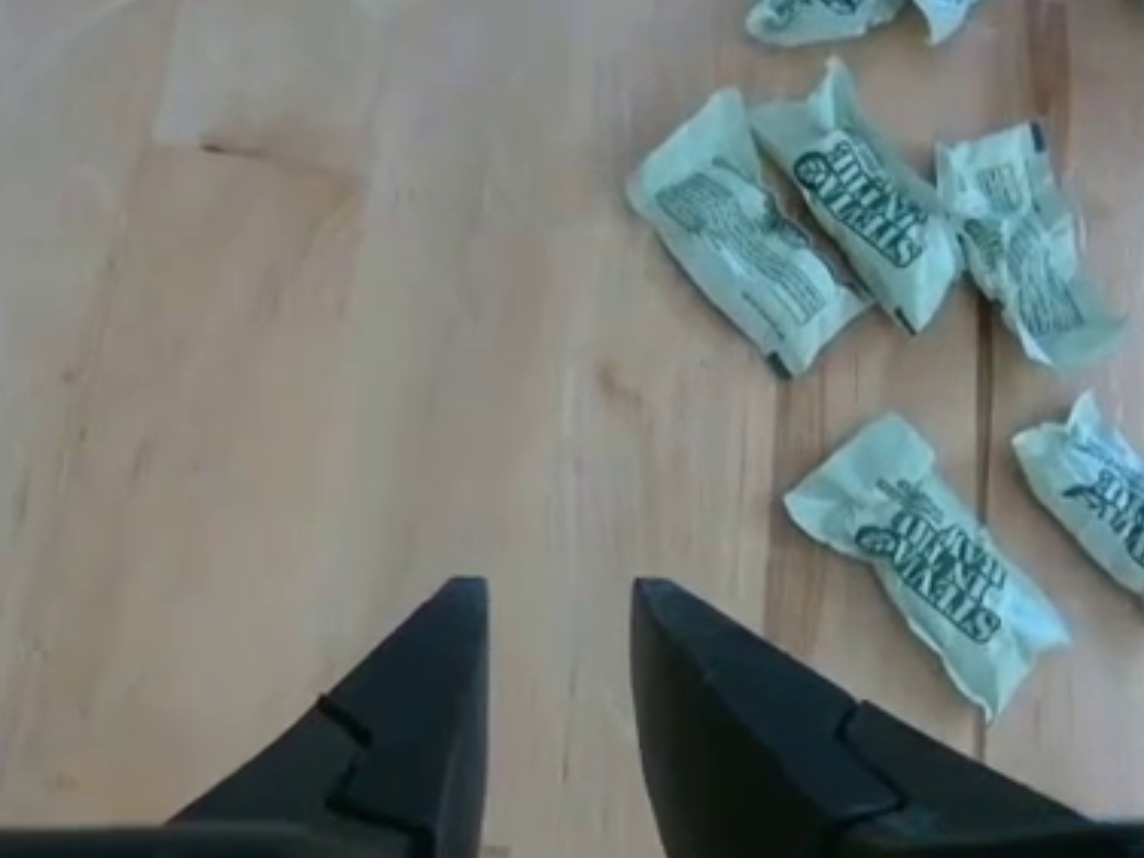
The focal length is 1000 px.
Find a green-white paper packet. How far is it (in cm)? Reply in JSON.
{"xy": [874, 503], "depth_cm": 19.3}
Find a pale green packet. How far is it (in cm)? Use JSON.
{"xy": [874, 205], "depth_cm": 20.4}
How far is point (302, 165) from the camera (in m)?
0.197
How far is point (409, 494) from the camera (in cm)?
18.6
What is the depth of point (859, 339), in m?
0.204
